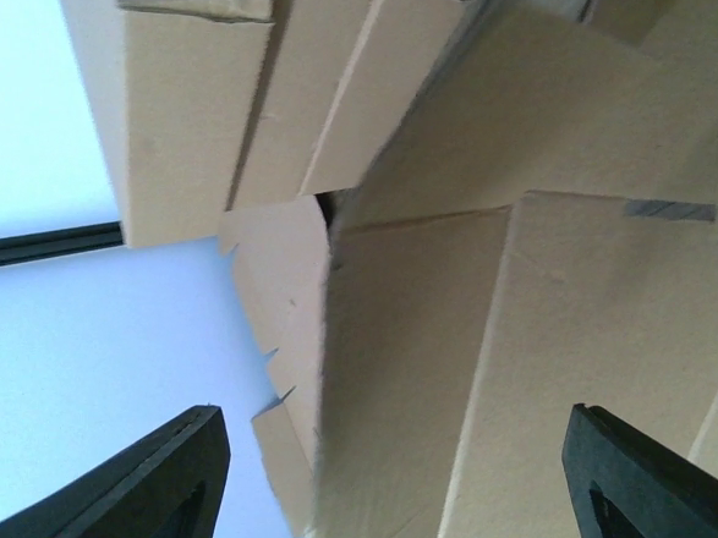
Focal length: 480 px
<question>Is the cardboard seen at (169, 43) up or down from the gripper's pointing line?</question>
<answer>up</answer>
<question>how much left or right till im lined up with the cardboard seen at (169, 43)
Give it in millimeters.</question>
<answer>left by 95 mm</answer>
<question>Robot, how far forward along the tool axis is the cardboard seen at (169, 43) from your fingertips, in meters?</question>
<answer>~0.143 m</answer>
